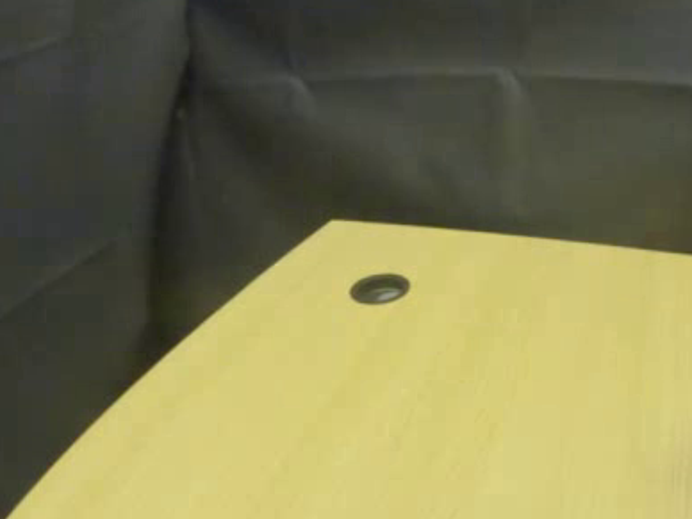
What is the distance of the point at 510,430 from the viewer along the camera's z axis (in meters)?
0.34

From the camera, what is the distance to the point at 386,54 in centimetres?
73.7

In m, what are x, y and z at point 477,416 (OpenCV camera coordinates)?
(0.085, 0.120, 0.365)

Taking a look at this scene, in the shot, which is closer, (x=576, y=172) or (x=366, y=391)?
(x=366, y=391)

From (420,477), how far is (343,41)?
0.66 metres

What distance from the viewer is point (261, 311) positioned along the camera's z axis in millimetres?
547

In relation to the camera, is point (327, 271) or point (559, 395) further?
point (327, 271)

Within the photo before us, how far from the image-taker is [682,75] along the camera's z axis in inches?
22.19

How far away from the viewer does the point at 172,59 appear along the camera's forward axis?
87.0cm

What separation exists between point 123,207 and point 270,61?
0.32 metres

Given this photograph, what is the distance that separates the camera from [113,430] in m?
0.42

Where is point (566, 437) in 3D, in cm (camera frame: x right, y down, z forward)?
(13.5, 13.0, 32.7)

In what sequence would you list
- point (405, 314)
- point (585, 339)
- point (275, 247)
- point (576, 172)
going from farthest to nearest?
point (275, 247) → point (576, 172) → point (405, 314) → point (585, 339)

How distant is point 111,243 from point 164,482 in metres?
0.56

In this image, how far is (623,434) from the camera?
317 millimetres

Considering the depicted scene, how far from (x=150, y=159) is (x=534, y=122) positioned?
0.59 m

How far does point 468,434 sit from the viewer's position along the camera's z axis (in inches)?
13.79

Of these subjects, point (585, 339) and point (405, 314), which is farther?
point (405, 314)

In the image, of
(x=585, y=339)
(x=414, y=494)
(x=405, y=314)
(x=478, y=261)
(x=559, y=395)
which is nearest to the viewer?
(x=414, y=494)

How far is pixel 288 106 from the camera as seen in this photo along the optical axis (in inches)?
32.83

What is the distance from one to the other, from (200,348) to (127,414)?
9.8 cm

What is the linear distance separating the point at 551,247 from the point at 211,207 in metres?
0.60

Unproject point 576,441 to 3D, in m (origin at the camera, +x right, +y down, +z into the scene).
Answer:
(0.141, 0.132, 0.322)
